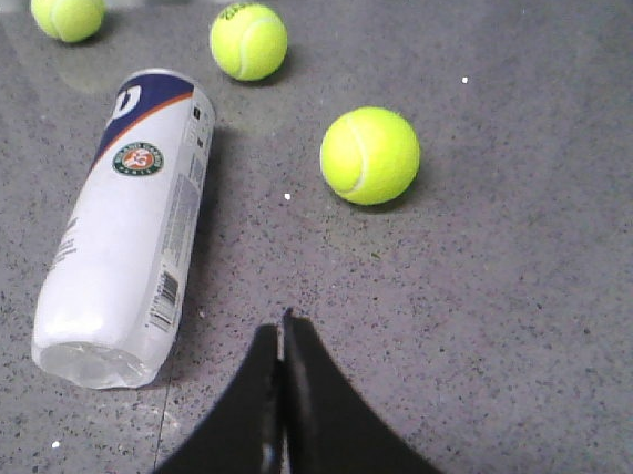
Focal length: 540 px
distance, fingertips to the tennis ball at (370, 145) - 252 mm
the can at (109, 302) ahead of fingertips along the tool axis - 138 mm
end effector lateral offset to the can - 85 mm left
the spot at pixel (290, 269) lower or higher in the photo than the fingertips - higher
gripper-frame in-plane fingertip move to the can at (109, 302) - 85 mm left, then 65 mm down
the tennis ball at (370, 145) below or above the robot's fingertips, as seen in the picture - above
